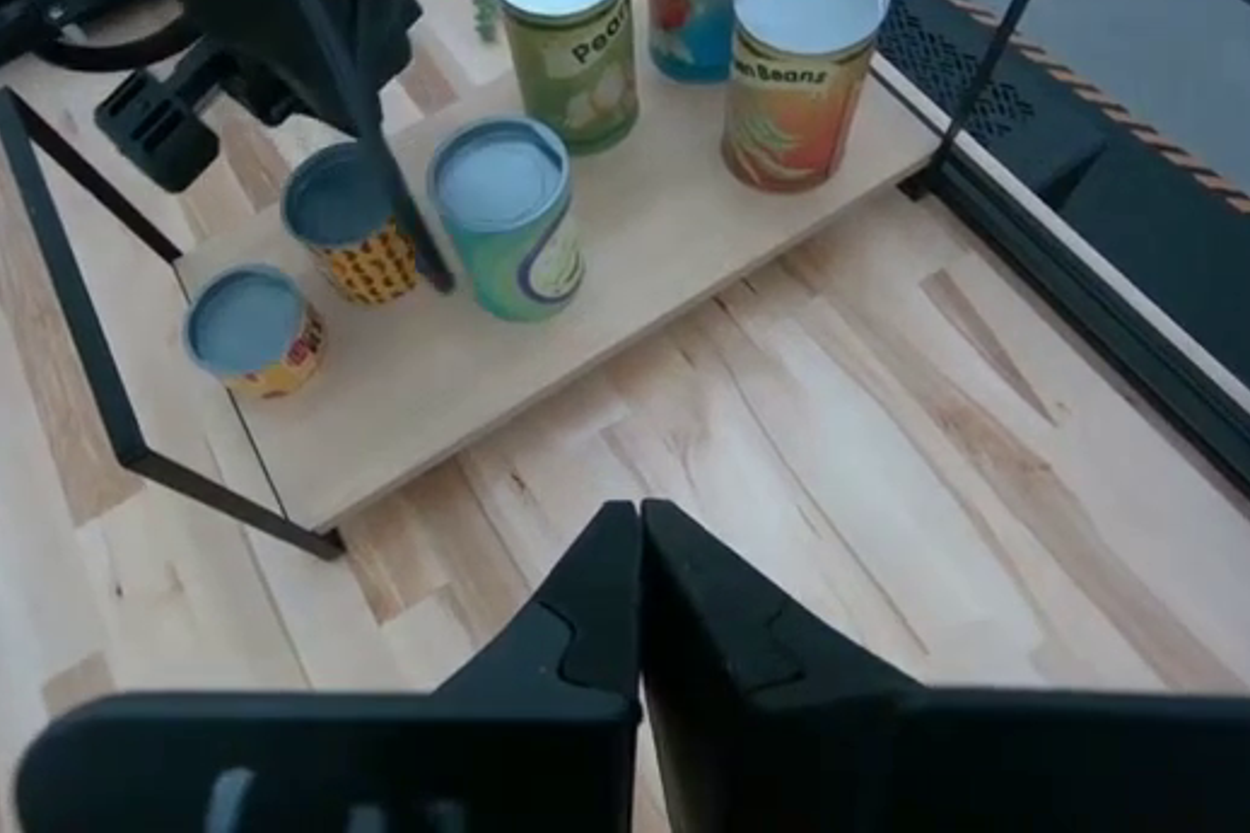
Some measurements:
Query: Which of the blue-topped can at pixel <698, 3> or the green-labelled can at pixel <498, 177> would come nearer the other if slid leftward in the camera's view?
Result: The blue-topped can.
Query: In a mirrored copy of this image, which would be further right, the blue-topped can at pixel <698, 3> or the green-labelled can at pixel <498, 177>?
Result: The green-labelled can.
